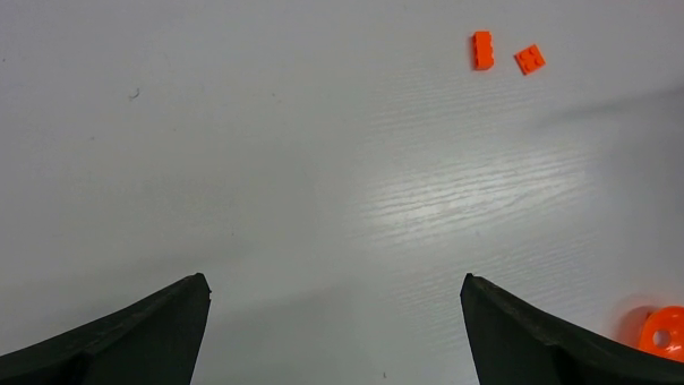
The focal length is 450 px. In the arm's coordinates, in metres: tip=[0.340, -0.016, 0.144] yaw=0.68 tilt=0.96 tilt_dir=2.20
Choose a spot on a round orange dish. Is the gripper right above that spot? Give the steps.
Round orange dish: pixel (674, 333)
Going straight down, the gripper lands at: (328, 280)
Gap right in the picture ~ 0.232 m
Gap up in the picture ~ -0.038 m
Picture right, in the arm's axes = (cos(yaw), sin(yaw)) = (cos(0.68), sin(0.68)) = (0.778, 0.629)
Picture up, in the arm's axes = (-sin(yaw), cos(yaw)) = (-0.629, 0.778)
Move = gap right * picture right + gap up * picture up = 0.232 * (0.778, 0.629) + (-0.038) * (-0.629, 0.778) = (0.204, 0.116) m
Goal = tip + move = (0.340, -0.016) + (0.204, 0.116) = (0.544, 0.100) m
Length of the move = sqrt(0.204**2 + 0.116**2) = 0.235 m
Lined up (within 0.02 m)? 0.235 >= 0.02, so no
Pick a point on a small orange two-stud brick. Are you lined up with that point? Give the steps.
Small orange two-stud brick: pixel (480, 43)
Going straight down, the gripper lands at: (328, 280)
Gap right in the picture ~ 0.103 m
Gap up in the picture ~ 0.156 m
Picture right, in the arm's axes = (cos(yaw), sin(yaw)) = (cos(0.68), sin(0.68)) = (0.778, 0.629)
Picture up, in the arm's axes = (-sin(yaw), cos(yaw)) = (-0.629, 0.778)
Move = gap right * picture right + gap up * picture up = 0.103 * (0.778, 0.629) + 0.156 * (-0.629, 0.778) = (-0.018, 0.186) m
Goal = tip + move = (0.340, -0.016) + (-0.018, 0.186) = (0.322, 0.170) m
Length of the move = sqrt((-0.018)**2 + 0.186**2) = 0.187 m
Lined up (within 0.02 m)? 0.187 >= 0.02, so no
